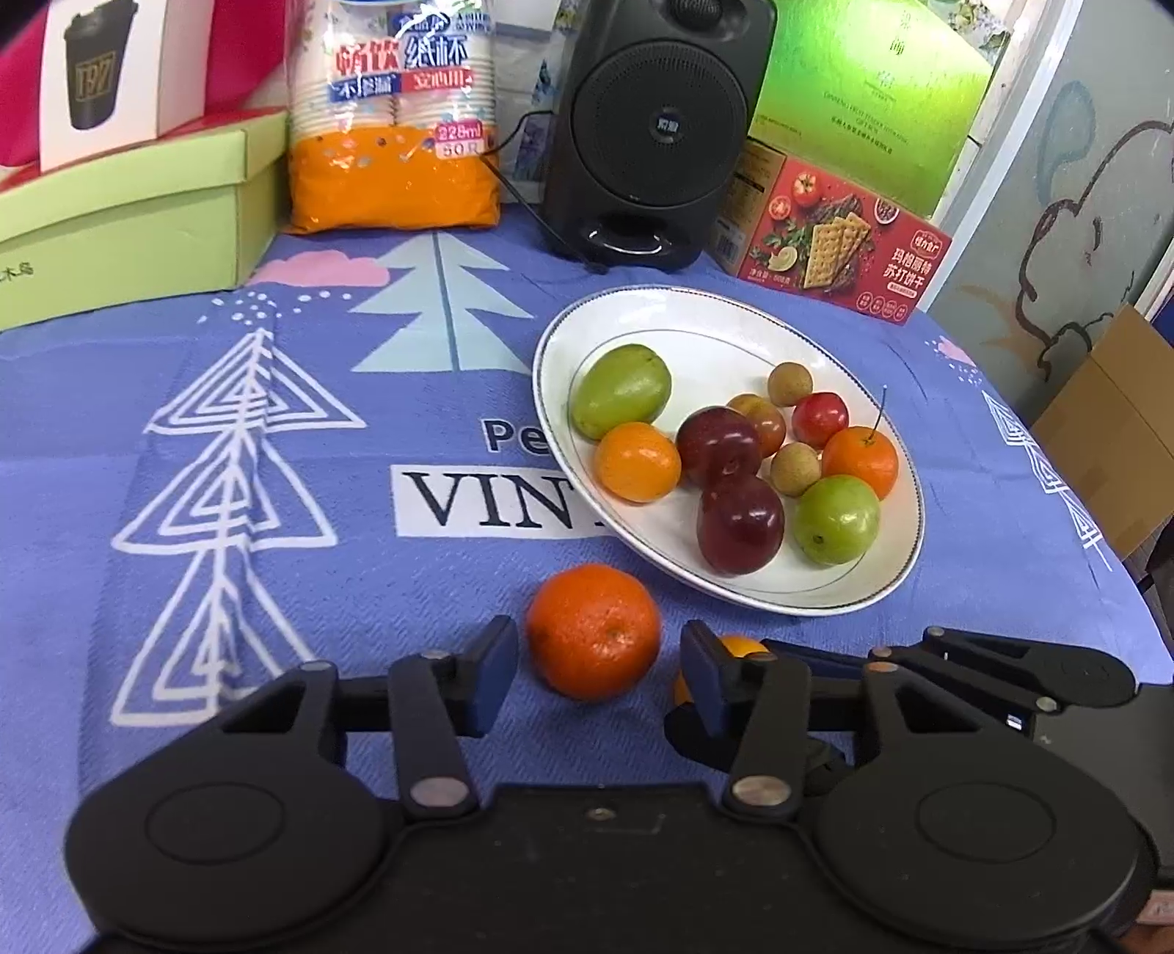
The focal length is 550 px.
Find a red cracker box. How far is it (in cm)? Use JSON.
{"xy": [837, 239], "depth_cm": 37.1}
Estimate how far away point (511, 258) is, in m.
0.319
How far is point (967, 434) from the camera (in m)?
0.365
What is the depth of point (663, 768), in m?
0.151
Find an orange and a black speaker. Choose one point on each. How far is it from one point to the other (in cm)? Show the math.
Orange: at (593, 629), depth ≈ 14.1 cm
Black speaker: at (652, 124), depth ≈ 27.3 cm
Gap in the image plane ≈ 26.5 cm
Depth gap = 27.3 − 14.1 = 13.2 cm
Distance = √(gap in the image plane² + depth gap²) = √(26.5² + 13.2²) = 29.6 cm
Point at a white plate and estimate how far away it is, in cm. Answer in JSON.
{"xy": [704, 330], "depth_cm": 29.9}
